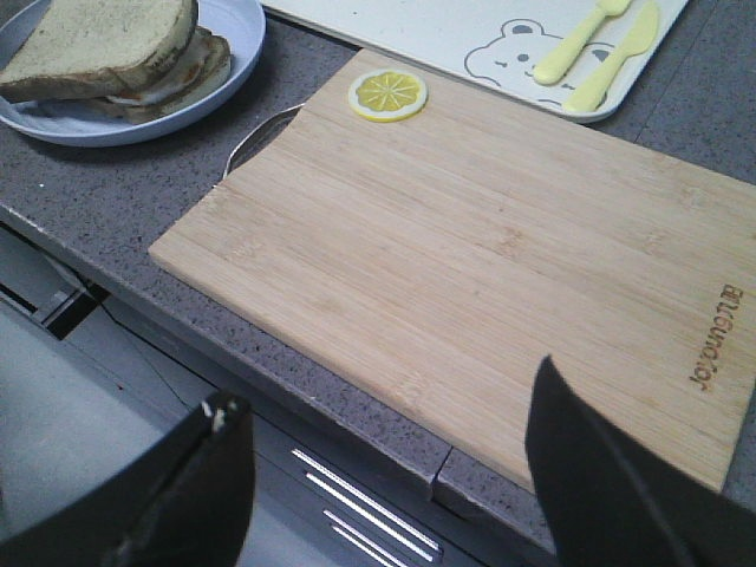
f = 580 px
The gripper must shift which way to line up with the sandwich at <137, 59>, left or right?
The sandwich at <137, 59>? left.

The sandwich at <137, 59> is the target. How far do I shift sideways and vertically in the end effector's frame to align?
It's 0.165 m left and 0.065 m up.

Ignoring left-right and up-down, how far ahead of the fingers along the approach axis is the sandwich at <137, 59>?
Around 0.321 m forward.

